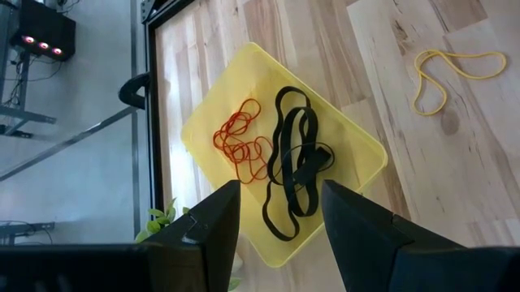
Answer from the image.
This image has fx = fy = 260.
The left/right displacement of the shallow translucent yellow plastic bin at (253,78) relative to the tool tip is 2.4 cm to the left.
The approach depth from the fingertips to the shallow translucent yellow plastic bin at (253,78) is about 33.4 cm.
